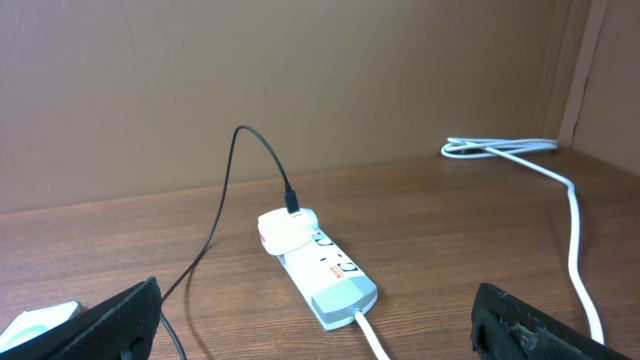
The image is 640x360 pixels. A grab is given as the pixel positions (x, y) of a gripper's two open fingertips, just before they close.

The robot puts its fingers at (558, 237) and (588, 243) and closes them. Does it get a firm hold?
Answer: Yes

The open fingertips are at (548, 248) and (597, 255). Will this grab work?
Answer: Yes

